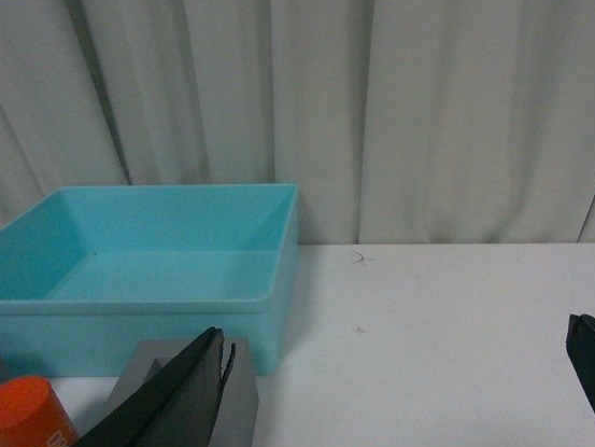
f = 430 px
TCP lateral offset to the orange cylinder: 22 cm to the left
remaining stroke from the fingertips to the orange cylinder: 11 cm
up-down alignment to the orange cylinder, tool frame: 20 cm down
